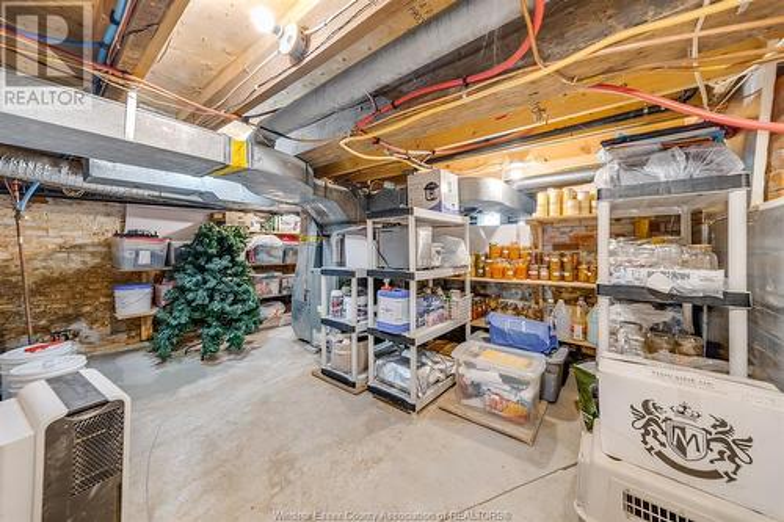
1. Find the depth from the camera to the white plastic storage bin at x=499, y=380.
151cm
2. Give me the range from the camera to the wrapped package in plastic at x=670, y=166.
106cm
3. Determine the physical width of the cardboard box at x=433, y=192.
27cm
